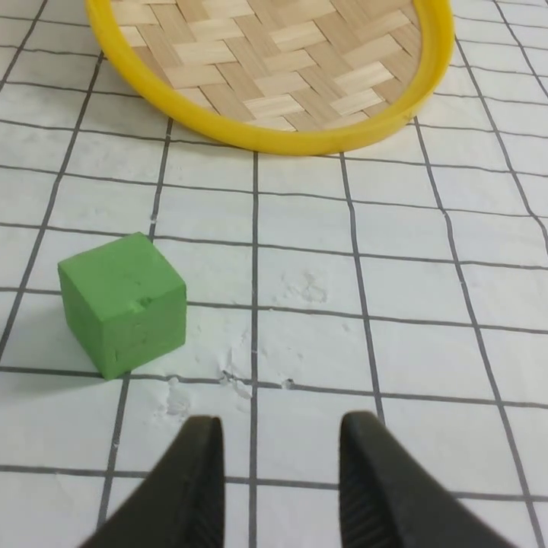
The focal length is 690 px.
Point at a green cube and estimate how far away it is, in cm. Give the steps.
Pixel: (125, 291)
Endpoints: (98, 247), (153, 359)
Apparent span = sqrt((153 - 98)^2 + (359 - 247)^2) = 125 px
Actual span ≈ 4.6 cm
Distance = focal length * actual span / apparent span = 690 * 4.6 / 125 = 25.4 cm
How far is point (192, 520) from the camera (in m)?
0.084
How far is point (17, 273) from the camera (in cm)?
28.9
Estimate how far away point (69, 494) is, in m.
0.222
